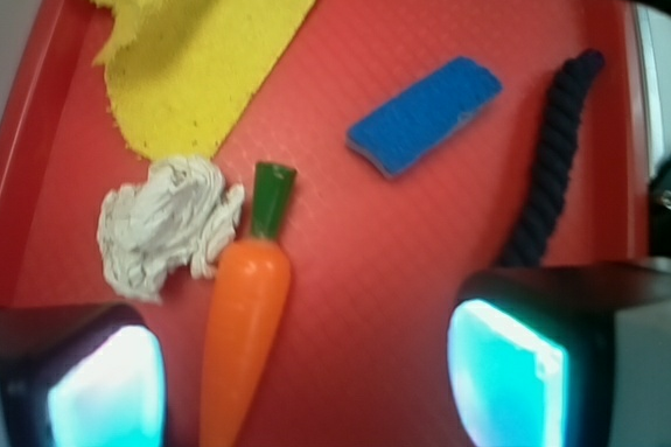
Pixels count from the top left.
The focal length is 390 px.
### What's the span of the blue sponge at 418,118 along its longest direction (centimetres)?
6.8 centimetres

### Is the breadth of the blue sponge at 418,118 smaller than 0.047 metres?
Yes

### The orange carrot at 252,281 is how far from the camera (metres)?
0.149 metres

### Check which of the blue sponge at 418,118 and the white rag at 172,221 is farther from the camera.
The blue sponge

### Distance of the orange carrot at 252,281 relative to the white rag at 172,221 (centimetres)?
3.9 centimetres

